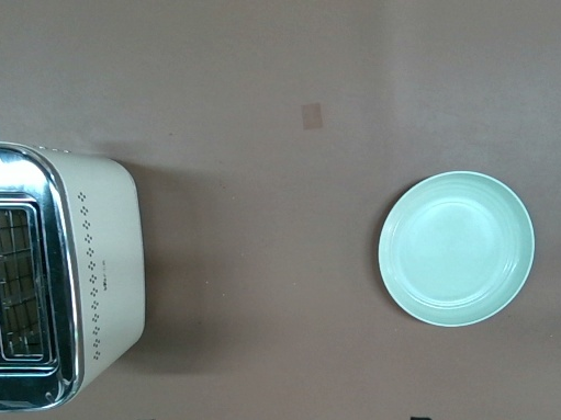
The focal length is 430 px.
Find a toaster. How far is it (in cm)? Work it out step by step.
Location: (90, 274)
Endpoints: (52, 150), (52, 407)
Apparent size = 407 − 150 = 257 px
Actual size ≈ 24.0 cm
Distance = focal length × actual size / apparent size = 430 × 24.0 / 257 = 40.2 cm
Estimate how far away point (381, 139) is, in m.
0.532
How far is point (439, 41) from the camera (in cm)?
51.2
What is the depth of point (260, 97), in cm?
52.1
